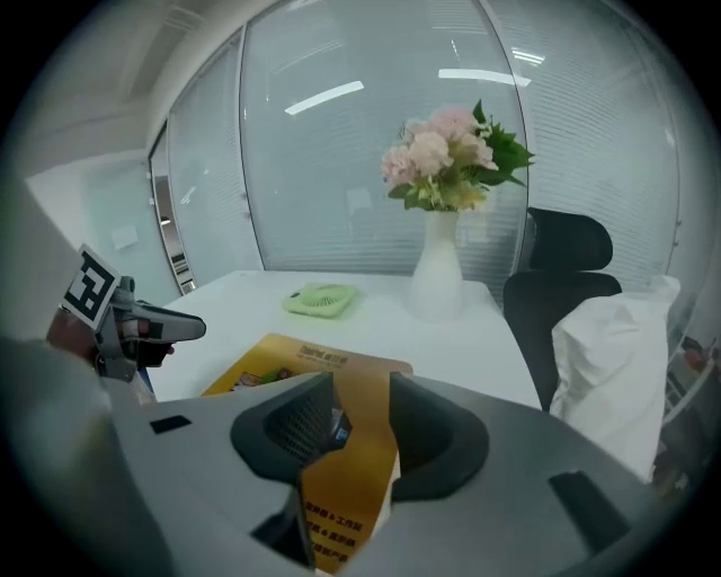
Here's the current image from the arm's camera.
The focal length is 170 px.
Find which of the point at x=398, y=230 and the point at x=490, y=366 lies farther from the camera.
The point at x=398, y=230
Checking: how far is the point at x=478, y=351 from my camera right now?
0.231 meters
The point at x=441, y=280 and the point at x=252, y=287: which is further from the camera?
The point at x=252, y=287
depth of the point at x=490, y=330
0.265 meters
